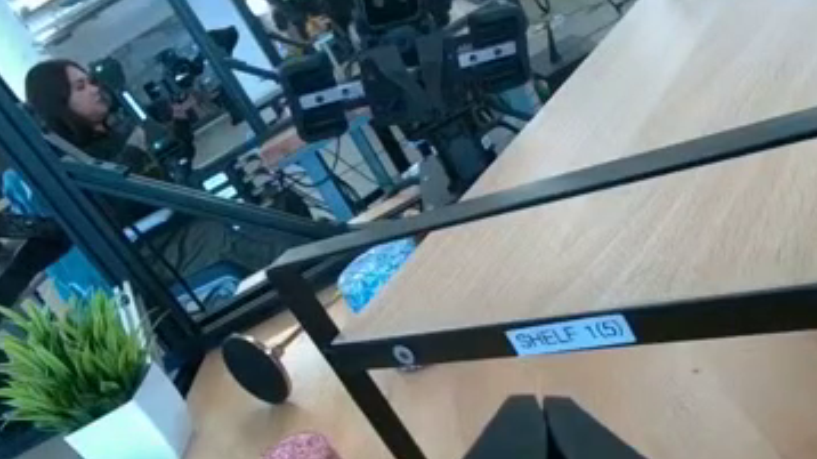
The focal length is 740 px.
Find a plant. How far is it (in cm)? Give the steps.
Location: (76, 364)
Edge pixels: (55, 316), (72, 429)
Apparent span = √((72 - 55)² + (429 - 316)²) = 114 px
Real span ≈ 8.6 cm
Depth = focal length · real span / apparent span = 740 · 8.6 / 114 = 55.8 cm
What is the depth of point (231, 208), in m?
0.740
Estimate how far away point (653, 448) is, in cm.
34.9
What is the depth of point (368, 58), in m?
0.554
